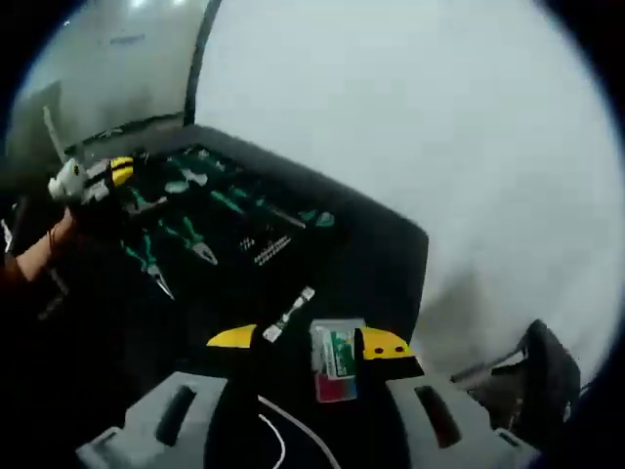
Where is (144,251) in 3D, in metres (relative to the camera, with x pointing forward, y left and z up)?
(0.240, 0.253, -0.026)

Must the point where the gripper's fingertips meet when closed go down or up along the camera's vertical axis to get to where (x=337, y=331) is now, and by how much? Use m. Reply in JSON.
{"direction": "down", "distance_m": 0.071}

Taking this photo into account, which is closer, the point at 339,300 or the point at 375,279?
the point at 339,300

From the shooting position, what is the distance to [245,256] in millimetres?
290

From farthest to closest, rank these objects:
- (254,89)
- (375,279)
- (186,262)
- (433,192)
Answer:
(254,89)
(433,192)
(375,279)
(186,262)

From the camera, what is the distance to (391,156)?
1.711 feet

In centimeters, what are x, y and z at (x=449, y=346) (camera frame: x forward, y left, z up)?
(68.7, -64.1, -51.6)

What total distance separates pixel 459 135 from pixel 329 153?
400mm

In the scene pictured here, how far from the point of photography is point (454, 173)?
43.8 centimetres

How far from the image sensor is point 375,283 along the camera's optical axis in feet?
1.097

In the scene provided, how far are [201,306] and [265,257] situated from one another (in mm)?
119

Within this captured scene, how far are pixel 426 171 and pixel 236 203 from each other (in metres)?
0.484

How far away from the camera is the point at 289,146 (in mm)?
684

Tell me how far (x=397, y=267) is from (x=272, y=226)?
0.831ft

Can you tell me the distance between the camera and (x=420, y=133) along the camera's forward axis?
44.4 centimetres

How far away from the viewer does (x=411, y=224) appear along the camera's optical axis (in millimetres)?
541

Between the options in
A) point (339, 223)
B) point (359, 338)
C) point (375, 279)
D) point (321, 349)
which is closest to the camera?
point (359, 338)

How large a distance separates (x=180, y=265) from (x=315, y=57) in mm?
671

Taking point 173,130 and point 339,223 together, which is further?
point 173,130

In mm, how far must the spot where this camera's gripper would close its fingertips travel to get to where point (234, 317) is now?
144

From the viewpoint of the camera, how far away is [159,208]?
0.312 metres

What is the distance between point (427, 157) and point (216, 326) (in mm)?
587

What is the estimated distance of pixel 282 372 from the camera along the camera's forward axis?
19.1 cm

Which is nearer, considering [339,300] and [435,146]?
[339,300]

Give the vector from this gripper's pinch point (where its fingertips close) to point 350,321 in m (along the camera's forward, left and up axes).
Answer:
(0.137, -0.044, -0.066)

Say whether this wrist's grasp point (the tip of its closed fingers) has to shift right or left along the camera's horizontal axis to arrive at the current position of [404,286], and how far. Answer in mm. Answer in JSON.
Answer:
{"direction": "right", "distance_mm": 164}

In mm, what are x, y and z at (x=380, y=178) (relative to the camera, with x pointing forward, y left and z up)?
(572, -207, 166)
